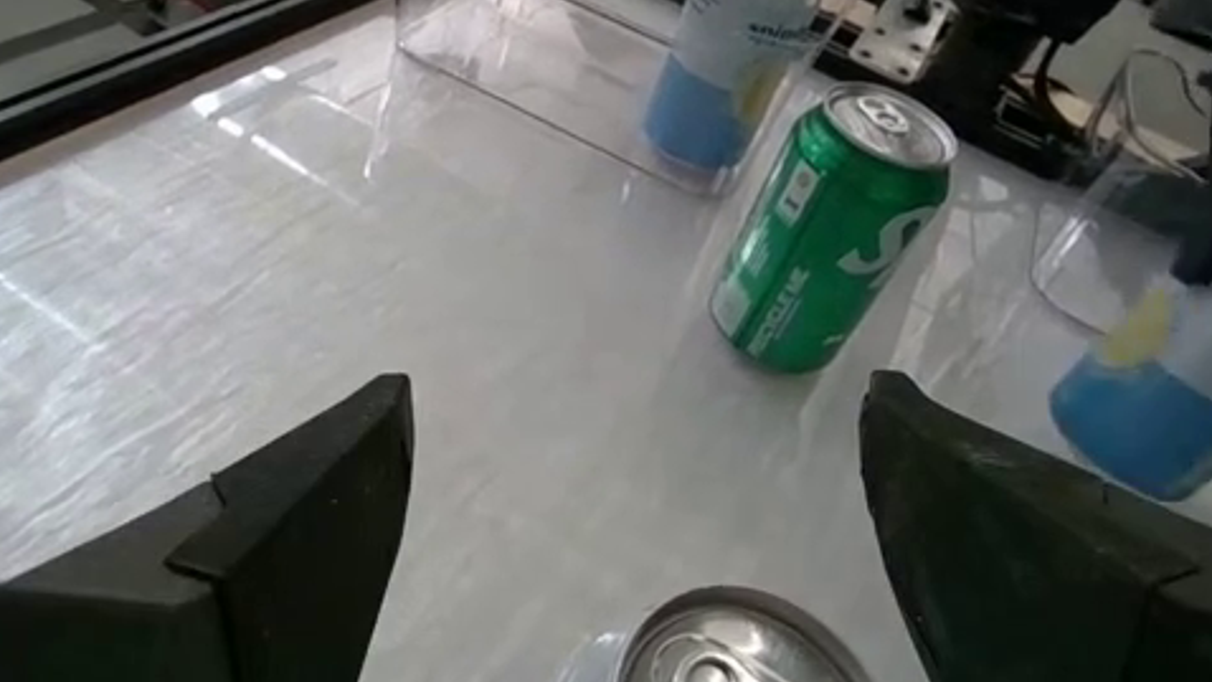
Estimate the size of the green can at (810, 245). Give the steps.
Physical size ≈ 13.0 cm
Edge pixels: (737, 348), (913, 100)
Size in the image = √((913 - 737)² + (348 - 100)²) = 304 px
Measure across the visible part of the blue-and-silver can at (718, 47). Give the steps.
Physical size ≈ 6.1 cm
Edge pixels: (675, 32), (784, 72)
Size in the image = √((784 - 675)² + (72 - 32)²) = 116 px
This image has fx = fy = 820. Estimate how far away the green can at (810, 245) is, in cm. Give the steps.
Distance from the camera = focal length × physical size / size in the image = 820 × 13.0 / 304 = 35.1 cm
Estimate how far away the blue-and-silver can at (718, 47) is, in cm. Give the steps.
Distance from the camera = focal length × physical size / size in the image = 820 × 6.1 / 116 = 43.1 cm
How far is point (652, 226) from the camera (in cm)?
44.7
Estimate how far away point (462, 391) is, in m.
0.34
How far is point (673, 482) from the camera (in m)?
0.33
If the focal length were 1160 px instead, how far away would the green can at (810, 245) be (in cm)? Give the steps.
Distance from the camera = focal length × physical size / size in the image = 1160 × 13.0 / 304 = 49.6 cm
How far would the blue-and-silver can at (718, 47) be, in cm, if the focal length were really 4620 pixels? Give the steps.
Distance from the camera = focal length × physical size / size in the image = 4620 × 6.1 / 116 = 242.9 cm
